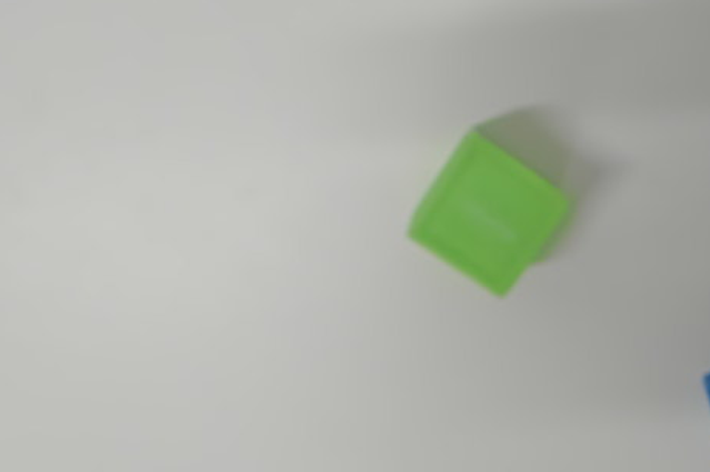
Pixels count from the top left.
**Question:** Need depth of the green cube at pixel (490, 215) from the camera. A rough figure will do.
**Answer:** I'd estimate 34cm.

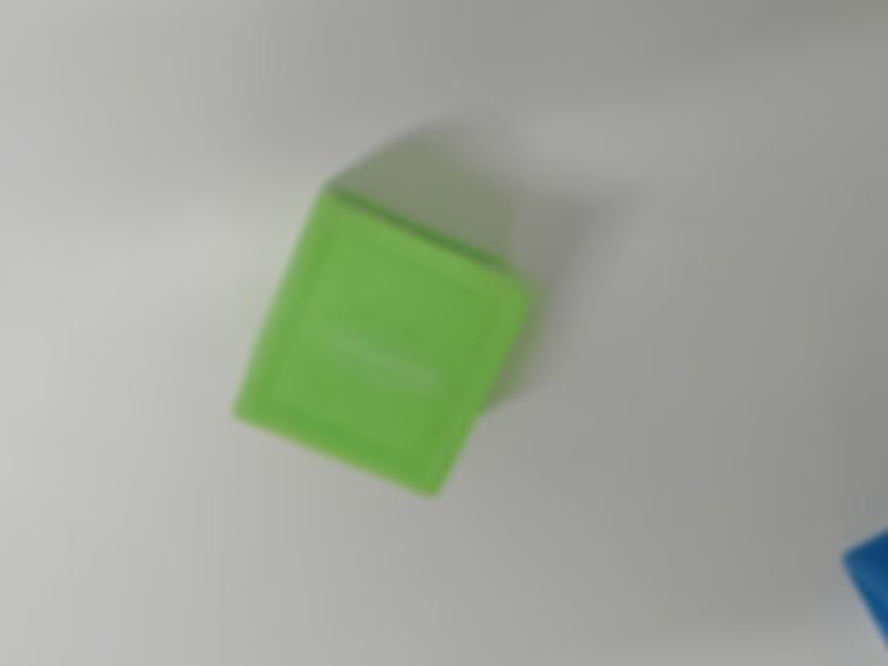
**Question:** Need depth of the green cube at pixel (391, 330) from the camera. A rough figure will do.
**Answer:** I'd estimate 28cm.

